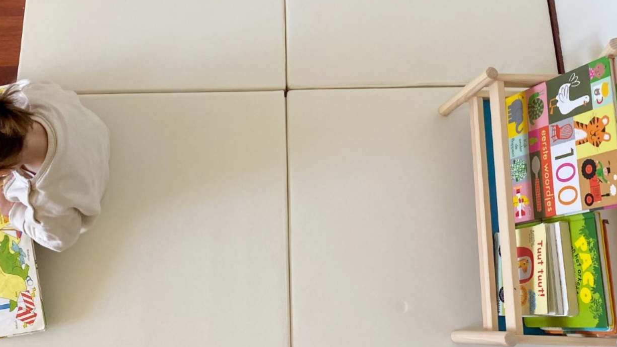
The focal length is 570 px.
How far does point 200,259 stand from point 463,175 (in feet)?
2.16

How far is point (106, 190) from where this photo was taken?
1.35 m

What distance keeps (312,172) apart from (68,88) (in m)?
0.67

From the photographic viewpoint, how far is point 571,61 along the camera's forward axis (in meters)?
1.46

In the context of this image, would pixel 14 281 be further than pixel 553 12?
No

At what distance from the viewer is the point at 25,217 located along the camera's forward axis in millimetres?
1165

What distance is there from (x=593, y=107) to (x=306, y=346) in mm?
770

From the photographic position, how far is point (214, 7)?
149 centimetres

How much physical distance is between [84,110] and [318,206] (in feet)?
1.94

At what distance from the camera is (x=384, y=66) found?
1.46 metres

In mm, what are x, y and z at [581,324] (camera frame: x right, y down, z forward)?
(520, 287, 1146)

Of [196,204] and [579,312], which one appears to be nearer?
[579,312]

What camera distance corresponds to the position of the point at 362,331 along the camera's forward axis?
1.31 meters

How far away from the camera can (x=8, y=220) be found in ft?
4.27

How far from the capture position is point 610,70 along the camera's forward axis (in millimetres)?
1090

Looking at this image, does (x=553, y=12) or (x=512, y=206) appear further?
(x=553, y=12)

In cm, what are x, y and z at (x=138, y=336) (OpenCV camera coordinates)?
(-38, 37, 129)

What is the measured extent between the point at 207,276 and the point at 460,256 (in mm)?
590

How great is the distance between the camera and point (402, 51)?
147 centimetres

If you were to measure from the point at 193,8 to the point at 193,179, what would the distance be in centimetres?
47

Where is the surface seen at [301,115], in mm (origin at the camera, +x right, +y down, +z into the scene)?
(-19, -144, 1408)
